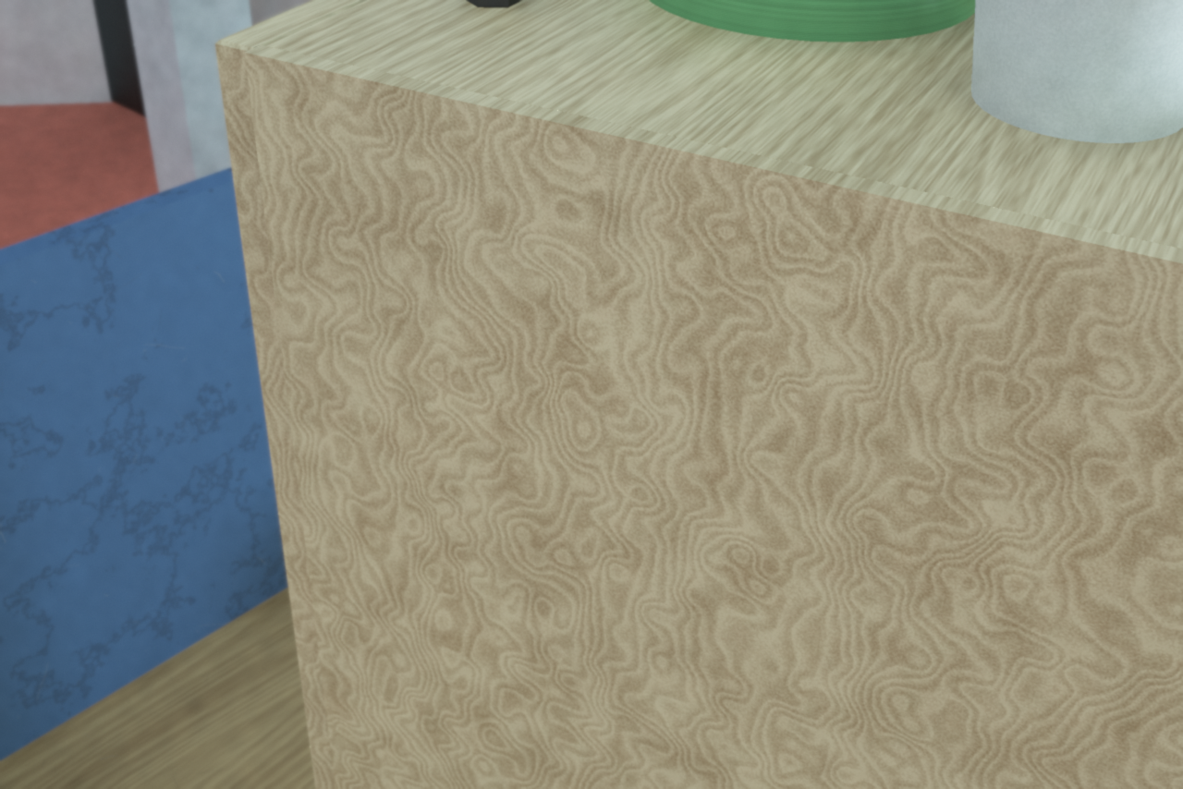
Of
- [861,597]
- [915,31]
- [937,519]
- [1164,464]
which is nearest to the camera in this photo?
[1164,464]

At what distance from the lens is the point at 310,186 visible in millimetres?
385

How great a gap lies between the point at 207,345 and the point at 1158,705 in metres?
0.781

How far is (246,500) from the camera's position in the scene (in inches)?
42.38

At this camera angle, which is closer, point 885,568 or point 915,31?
point 885,568

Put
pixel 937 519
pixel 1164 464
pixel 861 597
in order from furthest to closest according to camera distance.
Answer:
pixel 861 597 → pixel 937 519 → pixel 1164 464

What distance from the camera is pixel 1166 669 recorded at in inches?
12.91

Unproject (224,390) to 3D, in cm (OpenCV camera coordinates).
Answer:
(-27.1, -0.3, 101.6)

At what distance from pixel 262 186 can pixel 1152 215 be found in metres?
0.236

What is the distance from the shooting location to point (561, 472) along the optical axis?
1.288 feet

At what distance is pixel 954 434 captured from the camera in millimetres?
325

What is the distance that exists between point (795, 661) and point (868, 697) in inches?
0.86

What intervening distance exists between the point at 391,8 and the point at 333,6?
17 millimetres

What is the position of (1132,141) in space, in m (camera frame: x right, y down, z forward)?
(0.131, -0.061, 0.333)

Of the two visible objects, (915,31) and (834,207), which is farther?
(915,31)

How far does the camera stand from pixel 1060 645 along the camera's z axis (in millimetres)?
339

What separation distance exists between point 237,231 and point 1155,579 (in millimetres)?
770

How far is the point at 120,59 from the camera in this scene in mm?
3596

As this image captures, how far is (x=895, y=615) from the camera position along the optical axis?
0.360 meters

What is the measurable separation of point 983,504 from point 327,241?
0.634ft

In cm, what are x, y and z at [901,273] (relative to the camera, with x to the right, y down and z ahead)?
(7.0, -2.7, 31.1)

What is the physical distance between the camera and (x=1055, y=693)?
34.7 centimetres
